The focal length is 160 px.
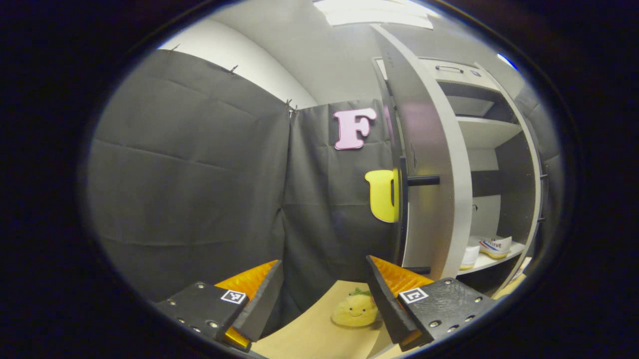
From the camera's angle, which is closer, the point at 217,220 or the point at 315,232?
the point at 217,220

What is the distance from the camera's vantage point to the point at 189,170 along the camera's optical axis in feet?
1.63

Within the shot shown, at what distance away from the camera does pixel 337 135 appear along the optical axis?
102.0 cm

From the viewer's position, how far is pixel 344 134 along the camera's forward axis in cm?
100.8

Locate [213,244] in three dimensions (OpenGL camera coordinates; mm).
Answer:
(-465, -313, -543)

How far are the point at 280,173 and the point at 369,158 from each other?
0.57 m

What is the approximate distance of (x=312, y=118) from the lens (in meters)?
1.11

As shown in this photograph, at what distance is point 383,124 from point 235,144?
901mm

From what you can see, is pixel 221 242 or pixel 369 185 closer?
pixel 221 242

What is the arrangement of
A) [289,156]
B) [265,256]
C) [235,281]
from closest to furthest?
[235,281]
[265,256]
[289,156]

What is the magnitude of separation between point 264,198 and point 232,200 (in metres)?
0.21

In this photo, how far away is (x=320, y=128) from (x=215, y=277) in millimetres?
1195

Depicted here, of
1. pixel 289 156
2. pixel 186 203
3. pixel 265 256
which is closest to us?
pixel 186 203

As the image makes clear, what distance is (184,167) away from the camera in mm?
476

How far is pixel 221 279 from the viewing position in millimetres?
510

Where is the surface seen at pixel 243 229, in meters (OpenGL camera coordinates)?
(-0.379, -0.274, -0.707)

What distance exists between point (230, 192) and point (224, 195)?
39mm

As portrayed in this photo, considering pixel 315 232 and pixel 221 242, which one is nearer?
pixel 221 242

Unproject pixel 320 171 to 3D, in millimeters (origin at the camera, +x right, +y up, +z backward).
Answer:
(6, 70, -995)

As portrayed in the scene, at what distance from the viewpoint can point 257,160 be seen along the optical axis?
84.8cm

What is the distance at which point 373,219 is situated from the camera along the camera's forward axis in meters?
0.84

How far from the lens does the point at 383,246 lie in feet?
2.60

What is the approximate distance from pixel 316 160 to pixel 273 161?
0.27 meters
